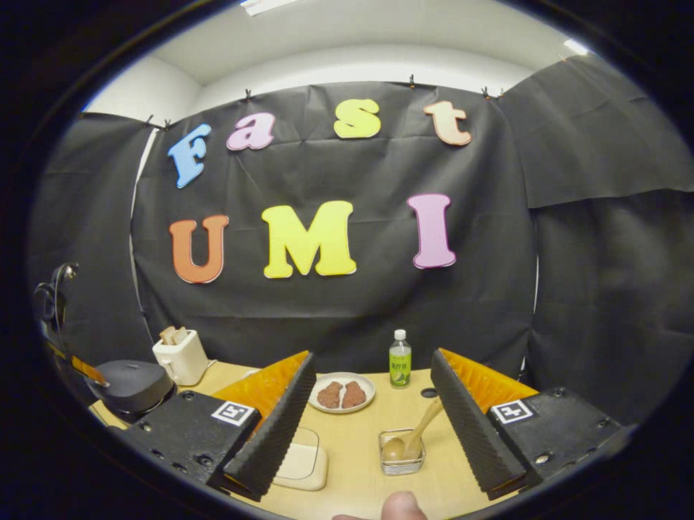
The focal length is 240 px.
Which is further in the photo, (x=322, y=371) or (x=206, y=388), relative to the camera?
(x=322, y=371)

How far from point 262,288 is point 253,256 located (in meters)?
0.147

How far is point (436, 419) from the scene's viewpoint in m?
0.397

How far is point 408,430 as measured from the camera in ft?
1.259

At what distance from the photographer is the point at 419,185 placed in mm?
838

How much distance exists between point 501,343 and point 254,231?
3.745 feet

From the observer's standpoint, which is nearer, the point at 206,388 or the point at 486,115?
the point at 206,388

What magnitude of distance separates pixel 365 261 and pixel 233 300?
0.559 metres

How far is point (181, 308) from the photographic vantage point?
32.36 inches

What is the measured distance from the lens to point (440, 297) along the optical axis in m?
0.812

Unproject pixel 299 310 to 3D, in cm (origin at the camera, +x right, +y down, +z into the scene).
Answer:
(-18.1, 21.7, 84.3)

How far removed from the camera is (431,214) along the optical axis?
0.821 m

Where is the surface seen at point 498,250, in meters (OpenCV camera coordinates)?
(0.601, -0.048, 0.780)

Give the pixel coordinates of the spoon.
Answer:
[415, 438]

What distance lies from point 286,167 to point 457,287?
87.2 cm

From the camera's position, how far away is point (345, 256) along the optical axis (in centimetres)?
85.0

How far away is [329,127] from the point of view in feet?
2.777
